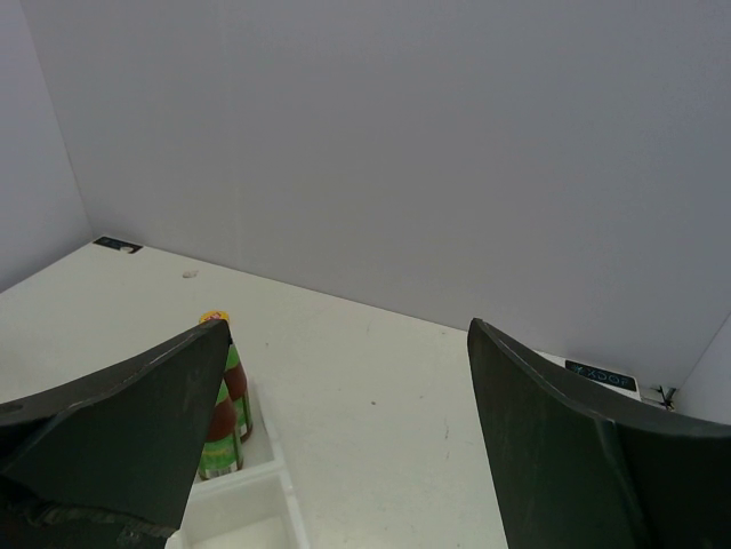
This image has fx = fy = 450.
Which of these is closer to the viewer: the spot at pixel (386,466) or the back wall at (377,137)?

the spot at pixel (386,466)

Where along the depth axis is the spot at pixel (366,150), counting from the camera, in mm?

around 694 millimetres

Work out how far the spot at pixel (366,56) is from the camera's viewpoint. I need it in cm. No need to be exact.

around 62 centimetres

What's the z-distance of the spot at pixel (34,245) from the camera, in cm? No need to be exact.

around 88 centimetres

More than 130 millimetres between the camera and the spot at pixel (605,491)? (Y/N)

N

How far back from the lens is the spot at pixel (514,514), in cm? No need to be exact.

around 11 centimetres

